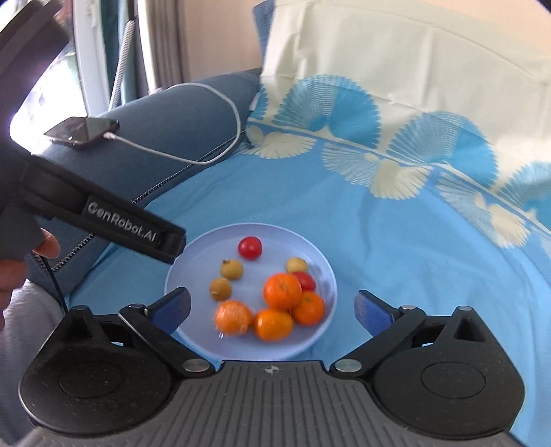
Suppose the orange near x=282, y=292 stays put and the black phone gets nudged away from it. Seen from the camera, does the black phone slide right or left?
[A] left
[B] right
A
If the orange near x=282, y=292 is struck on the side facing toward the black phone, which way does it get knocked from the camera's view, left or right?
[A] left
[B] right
B
